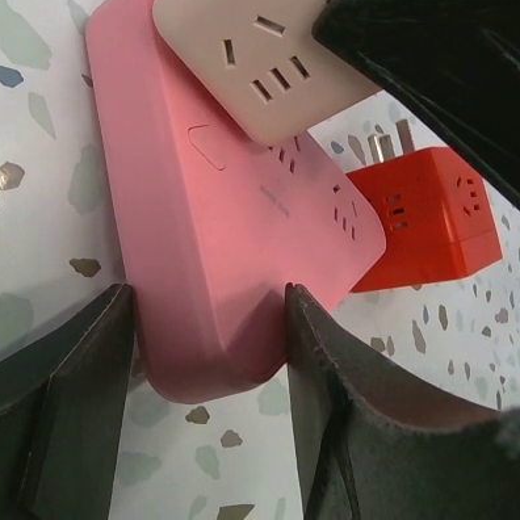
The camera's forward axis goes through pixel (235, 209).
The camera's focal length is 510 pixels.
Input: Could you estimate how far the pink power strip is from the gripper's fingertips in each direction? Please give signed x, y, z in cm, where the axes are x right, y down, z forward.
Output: 0.6, -2.2, -0.2
